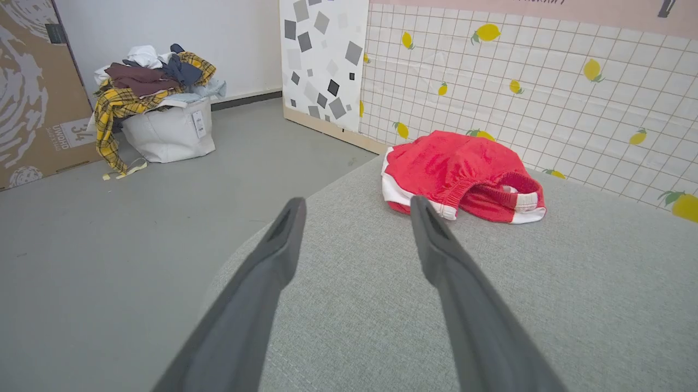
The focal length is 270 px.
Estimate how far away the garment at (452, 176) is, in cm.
33.3
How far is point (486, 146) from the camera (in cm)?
37.8
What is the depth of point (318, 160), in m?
1.234
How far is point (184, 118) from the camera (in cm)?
106.4
